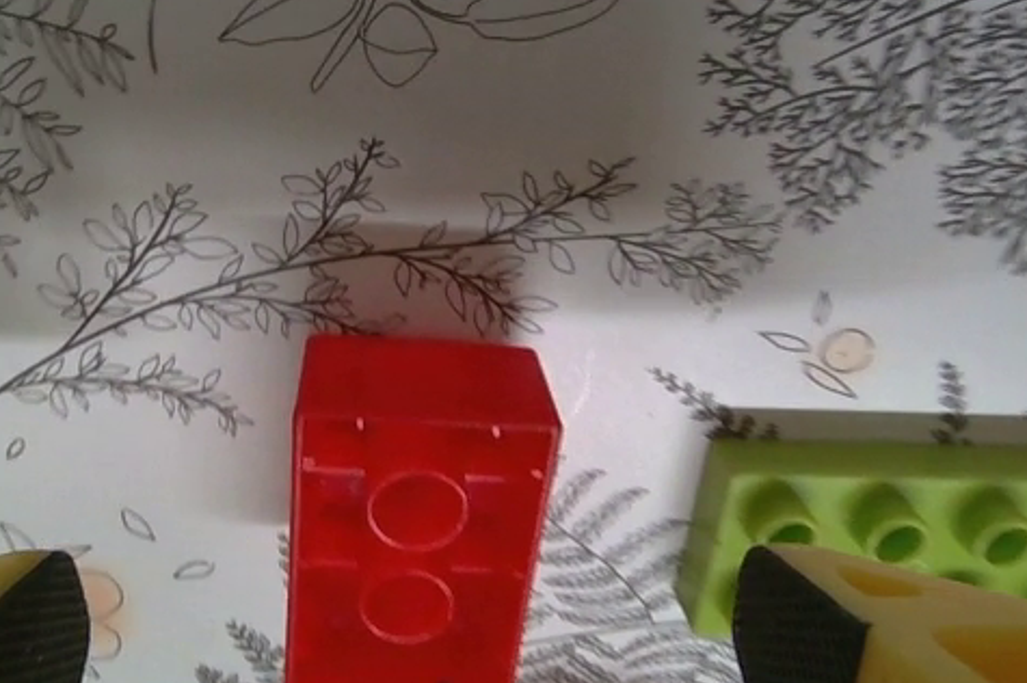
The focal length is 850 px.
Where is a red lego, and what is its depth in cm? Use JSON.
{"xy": [420, 552], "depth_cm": 10.8}
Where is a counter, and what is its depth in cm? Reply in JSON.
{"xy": [342, 20], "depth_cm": 10.3}
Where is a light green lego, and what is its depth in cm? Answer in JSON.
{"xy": [883, 528], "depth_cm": 11.7}
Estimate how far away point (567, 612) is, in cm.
14.1
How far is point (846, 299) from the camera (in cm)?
11.9
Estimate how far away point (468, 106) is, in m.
0.107
